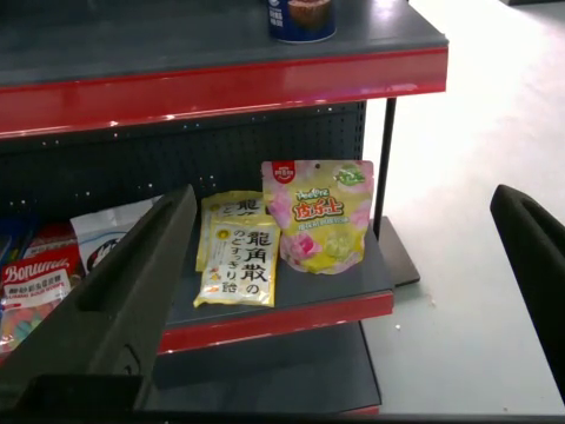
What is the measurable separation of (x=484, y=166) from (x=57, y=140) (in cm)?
155.0

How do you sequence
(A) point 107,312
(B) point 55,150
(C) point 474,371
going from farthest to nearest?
(C) point 474,371 → (B) point 55,150 → (A) point 107,312

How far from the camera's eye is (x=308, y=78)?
0.34 meters

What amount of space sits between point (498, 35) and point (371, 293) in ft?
8.35

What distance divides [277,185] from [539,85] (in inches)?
82.89

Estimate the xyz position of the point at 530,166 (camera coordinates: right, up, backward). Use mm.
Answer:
(1078, 196, -1597)

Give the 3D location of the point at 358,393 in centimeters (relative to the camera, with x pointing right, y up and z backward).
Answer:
(18.6, -44.0, -92.1)

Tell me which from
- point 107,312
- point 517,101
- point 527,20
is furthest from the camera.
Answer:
point 527,20

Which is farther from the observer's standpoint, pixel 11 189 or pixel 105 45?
pixel 11 189

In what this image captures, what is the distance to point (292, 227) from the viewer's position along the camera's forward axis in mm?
624

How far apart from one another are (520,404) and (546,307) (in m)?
1.13

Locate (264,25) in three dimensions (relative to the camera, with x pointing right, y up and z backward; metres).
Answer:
(-0.017, 0.187, -0.390)

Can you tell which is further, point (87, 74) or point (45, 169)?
point (45, 169)

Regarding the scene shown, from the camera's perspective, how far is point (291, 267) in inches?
26.89

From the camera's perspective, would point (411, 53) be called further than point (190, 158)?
No

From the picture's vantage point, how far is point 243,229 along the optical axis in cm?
73.4

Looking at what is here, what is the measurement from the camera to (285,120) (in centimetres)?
73.4

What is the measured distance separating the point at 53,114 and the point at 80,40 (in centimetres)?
10.8

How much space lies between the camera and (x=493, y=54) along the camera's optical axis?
2262 mm

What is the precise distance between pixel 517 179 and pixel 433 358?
3.031ft

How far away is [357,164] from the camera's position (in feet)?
1.88

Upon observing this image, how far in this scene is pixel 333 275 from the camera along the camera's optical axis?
66.9 centimetres

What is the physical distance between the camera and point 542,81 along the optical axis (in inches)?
80.21
